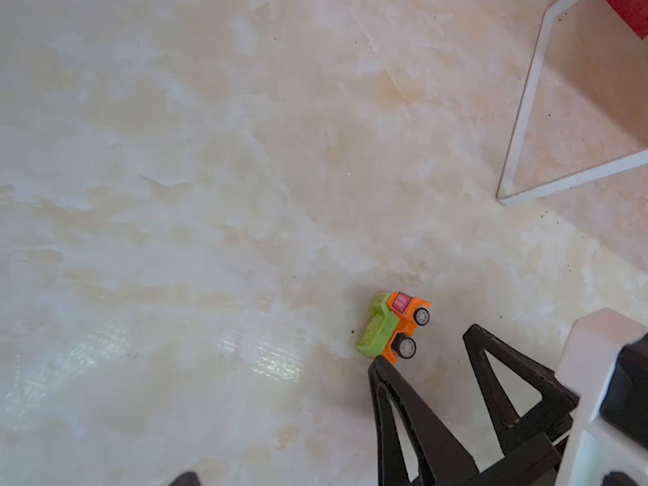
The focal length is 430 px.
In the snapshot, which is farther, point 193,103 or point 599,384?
point 193,103

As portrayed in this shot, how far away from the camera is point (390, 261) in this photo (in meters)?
0.312

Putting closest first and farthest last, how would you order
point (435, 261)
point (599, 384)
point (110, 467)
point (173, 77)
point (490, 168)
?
point (599, 384), point (110, 467), point (173, 77), point (435, 261), point (490, 168)

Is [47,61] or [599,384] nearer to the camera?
[599,384]

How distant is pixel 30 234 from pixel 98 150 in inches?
2.03

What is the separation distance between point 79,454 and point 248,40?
0.241 metres

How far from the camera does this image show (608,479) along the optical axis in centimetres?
8.1

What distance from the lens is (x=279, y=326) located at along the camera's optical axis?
0.922ft

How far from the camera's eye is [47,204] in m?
0.253

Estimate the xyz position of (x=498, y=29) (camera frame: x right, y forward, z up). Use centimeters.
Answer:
(16.2, 37.8, 18.5)

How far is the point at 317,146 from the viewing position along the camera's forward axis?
305 millimetres

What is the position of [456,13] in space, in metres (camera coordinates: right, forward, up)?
(0.117, 0.363, 0.187)

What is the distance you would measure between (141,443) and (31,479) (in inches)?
1.78

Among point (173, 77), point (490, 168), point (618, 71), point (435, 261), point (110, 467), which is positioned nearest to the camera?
point (110, 467)

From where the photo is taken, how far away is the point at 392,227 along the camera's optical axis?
316mm

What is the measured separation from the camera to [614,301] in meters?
0.384

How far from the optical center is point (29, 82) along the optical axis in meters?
0.258

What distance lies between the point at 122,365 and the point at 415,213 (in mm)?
205

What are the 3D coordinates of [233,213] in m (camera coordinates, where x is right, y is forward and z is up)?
(-0.052, 0.282, 0.017)

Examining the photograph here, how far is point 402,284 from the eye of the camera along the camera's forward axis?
0.313 m

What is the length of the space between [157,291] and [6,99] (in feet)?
0.379

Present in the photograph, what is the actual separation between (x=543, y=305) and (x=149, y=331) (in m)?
0.301

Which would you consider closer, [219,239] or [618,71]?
[219,239]
